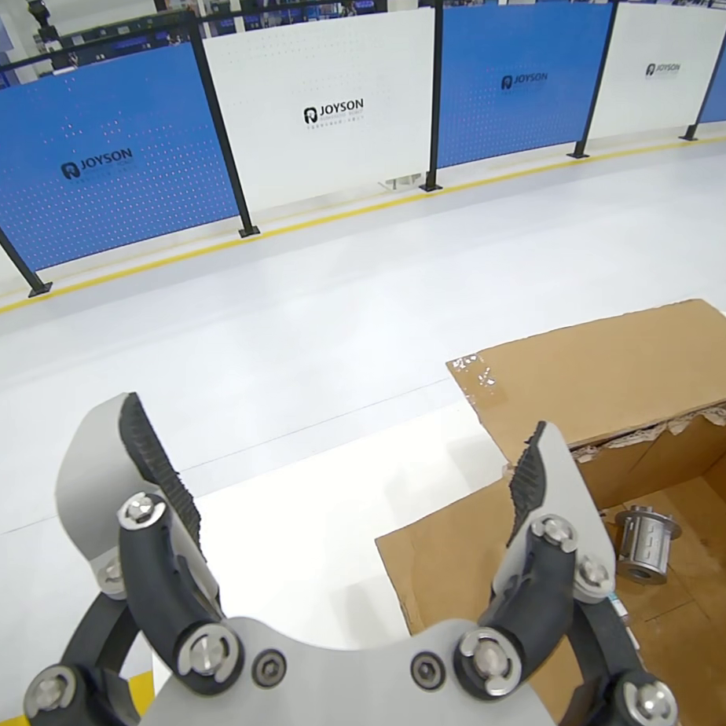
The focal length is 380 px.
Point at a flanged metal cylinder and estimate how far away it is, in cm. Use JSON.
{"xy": [646, 545], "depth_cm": 34.5}
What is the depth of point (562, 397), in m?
0.317
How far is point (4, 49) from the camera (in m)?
3.285
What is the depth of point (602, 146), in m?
3.128
